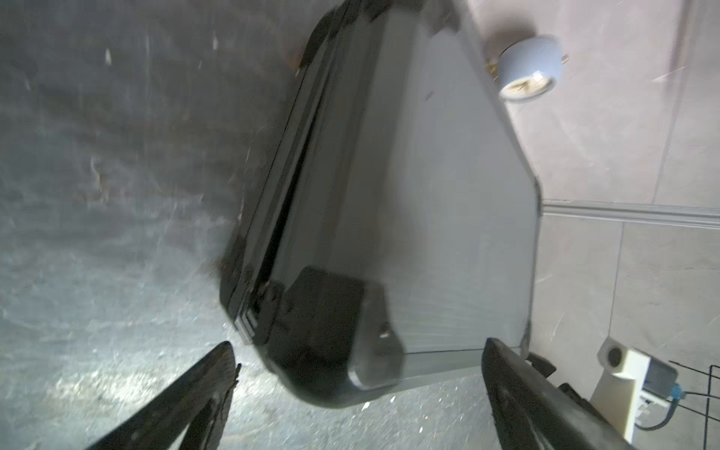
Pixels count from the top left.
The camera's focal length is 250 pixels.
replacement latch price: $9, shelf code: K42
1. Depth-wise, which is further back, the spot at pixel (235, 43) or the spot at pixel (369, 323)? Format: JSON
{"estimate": "spot at pixel (235, 43)"}
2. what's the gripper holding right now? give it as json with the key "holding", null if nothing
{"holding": null}
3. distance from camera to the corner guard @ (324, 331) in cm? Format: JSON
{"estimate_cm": 9.7}
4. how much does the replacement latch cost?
$9
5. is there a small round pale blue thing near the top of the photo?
yes, there is
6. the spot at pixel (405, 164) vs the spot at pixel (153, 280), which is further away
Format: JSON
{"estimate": "spot at pixel (153, 280)"}
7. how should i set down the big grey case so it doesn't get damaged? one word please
gently
